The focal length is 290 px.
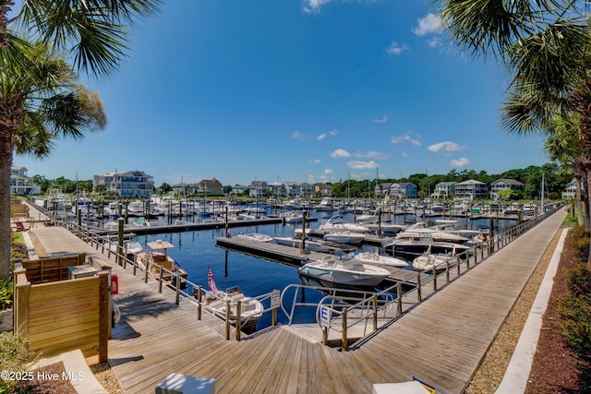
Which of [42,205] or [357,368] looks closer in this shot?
[357,368]

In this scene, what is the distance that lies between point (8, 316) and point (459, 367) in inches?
430

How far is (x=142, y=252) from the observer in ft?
80.2

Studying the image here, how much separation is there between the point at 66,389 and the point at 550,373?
808cm

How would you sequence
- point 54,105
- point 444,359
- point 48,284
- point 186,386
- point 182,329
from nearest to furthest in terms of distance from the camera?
point 186,386, point 48,284, point 444,359, point 182,329, point 54,105

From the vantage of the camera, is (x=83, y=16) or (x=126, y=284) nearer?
(x=83, y=16)

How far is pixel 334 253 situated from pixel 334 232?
32.4ft

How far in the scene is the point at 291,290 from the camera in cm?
2070

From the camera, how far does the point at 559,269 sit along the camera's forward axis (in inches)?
518

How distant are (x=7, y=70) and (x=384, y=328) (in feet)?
34.2

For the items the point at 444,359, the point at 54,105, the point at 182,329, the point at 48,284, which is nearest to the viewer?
the point at 48,284

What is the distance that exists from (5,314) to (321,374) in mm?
8427

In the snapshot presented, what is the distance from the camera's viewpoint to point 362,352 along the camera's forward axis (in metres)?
6.57

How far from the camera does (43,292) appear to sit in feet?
16.6

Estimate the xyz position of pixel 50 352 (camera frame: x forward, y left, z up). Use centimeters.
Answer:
(520, 435, -277)

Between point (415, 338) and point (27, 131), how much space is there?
741 inches

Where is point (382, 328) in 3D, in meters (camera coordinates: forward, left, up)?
(7.91, -2.36, -3.57)

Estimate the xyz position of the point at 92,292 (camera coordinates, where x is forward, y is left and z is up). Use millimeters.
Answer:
(5527, 3828, -1814)

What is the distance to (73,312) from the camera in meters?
5.39

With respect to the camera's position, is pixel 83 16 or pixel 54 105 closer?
pixel 83 16

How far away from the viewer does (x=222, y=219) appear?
2334 inches

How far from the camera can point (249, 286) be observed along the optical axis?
21.2 m

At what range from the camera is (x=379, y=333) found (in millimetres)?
7648
